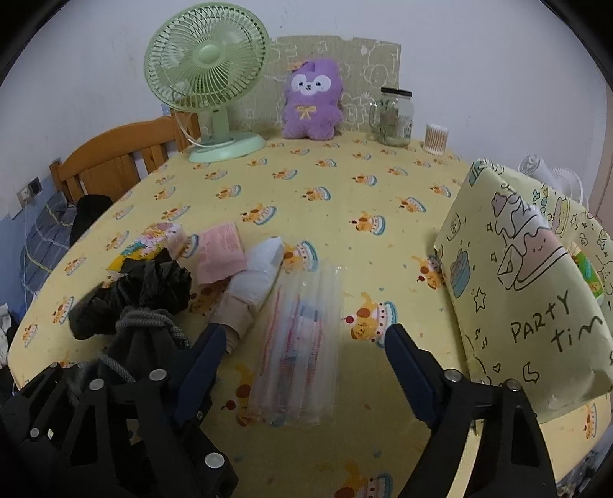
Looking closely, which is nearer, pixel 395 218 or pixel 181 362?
pixel 181 362

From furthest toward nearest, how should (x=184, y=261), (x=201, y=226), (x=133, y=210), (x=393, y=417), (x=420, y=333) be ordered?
1. (x=133, y=210)
2. (x=201, y=226)
3. (x=184, y=261)
4. (x=420, y=333)
5. (x=393, y=417)

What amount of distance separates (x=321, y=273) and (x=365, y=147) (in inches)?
15.16

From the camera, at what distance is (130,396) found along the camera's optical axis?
0.175ft

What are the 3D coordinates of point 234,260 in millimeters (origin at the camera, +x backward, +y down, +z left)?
(-172, -3, 53)

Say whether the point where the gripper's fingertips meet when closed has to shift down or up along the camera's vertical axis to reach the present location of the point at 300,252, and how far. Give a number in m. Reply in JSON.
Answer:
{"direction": "up", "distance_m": 0.047}

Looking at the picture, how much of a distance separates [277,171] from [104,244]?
0.28 meters

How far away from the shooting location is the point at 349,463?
0.284 feet

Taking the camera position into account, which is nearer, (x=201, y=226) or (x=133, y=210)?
(x=201, y=226)

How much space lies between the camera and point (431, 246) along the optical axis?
20.7cm

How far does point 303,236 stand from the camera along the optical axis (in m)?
0.22

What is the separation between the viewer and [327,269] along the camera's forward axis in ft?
0.62

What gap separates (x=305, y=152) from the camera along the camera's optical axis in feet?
1.36

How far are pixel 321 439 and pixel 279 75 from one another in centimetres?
69.3

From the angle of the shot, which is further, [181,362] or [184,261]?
[184,261]

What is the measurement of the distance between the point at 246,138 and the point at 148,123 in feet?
1.34

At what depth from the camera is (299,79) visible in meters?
0.42

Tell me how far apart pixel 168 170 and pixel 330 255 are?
40.8 centimetres

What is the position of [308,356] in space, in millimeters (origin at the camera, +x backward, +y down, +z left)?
(-115, 47, -2)

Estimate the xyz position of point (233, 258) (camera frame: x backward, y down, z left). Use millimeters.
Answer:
(-173, -4, 54)

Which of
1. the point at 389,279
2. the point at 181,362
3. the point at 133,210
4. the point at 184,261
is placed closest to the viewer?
the point at 181,362

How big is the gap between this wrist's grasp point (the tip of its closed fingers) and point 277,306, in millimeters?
24

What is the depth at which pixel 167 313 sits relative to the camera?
0.428 ft

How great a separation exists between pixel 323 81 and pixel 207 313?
0.53m

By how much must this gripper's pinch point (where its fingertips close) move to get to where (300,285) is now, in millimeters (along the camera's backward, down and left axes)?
(-46, -21, 4)

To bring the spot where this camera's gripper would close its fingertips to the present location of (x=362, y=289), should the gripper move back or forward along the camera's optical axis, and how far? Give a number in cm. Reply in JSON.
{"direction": "forward", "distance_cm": 4.3}

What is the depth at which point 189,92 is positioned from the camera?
277mm
